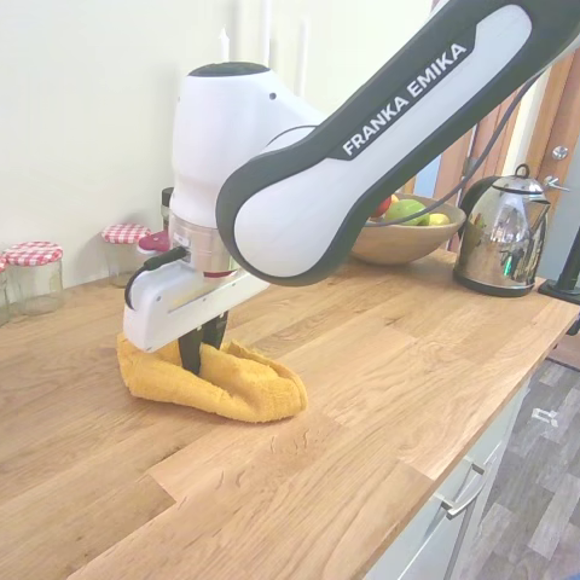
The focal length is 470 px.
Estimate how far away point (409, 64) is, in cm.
26.4
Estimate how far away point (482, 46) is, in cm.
25.4
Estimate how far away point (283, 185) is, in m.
0.30
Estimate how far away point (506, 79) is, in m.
0.26
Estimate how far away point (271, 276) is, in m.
0.33
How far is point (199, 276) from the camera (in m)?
0.46
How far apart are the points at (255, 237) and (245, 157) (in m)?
0.11
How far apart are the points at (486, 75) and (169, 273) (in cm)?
29.7
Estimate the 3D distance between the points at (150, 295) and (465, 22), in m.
0.31
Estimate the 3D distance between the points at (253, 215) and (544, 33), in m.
0.19
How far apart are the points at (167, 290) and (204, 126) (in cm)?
14.9
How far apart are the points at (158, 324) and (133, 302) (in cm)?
3.4
